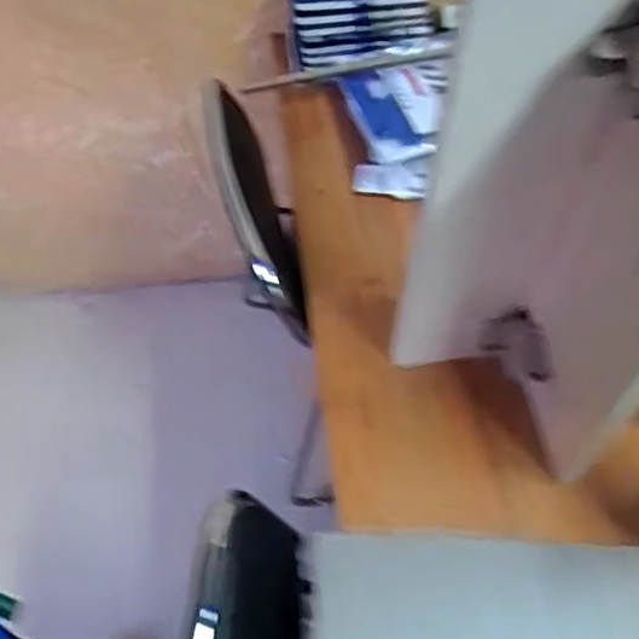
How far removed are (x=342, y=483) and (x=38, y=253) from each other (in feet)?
3.178

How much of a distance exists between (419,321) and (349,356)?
0.416 feet

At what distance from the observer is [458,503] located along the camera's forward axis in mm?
830

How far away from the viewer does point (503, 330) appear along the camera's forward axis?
79.7cm

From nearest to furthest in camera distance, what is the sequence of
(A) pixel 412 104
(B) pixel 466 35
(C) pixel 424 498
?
1. (B) pixel 466 35
2. (C) pixel 424 498
3. (A) pixel 412 104

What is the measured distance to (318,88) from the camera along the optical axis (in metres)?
1.035

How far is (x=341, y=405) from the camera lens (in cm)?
86.7

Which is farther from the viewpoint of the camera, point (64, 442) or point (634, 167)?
point (64, 442)

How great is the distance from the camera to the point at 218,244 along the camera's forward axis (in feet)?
5.232

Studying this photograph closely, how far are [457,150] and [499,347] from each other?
10.95 inches

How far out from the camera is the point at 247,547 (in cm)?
77.9

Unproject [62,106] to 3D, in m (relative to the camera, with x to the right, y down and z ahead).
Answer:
(-0.454, -0.375, 1.177)

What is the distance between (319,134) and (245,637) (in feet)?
2.101

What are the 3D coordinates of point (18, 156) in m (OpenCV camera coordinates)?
(-0.562, -0.305, 1.261)

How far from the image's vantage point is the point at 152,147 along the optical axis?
4.352 ft

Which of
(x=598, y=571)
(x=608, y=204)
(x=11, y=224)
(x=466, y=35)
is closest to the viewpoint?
(x=466, y=35)

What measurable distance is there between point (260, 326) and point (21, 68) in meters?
0.771

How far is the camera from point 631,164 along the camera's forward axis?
51.0 cm

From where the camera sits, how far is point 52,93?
3.766 ft

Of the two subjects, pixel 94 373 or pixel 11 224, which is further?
pixel 94 373

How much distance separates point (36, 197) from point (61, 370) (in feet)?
1.617

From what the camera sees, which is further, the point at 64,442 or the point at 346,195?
the point at 64,442

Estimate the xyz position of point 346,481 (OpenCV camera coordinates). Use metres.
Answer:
(0.029, 0.178, 0.860)
